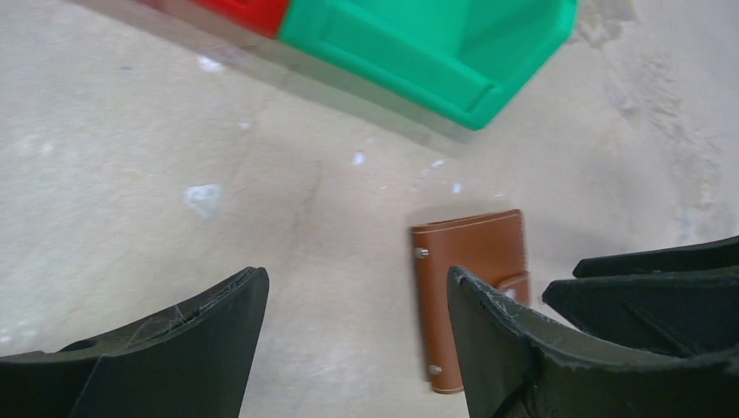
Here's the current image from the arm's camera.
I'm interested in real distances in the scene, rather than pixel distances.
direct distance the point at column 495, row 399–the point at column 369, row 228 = 13.6 centimetres.
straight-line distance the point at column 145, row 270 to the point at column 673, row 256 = 26.5 centimetres.
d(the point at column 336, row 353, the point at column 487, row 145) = 16.6 centimetres.
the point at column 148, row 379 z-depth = 6.9 centimetres.
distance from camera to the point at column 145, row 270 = 17.1 centimetres.
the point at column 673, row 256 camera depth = 19.6 centimetres.
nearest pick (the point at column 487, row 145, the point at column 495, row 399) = The point at column 495, row 399.
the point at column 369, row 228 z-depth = 21.9 centimetres.
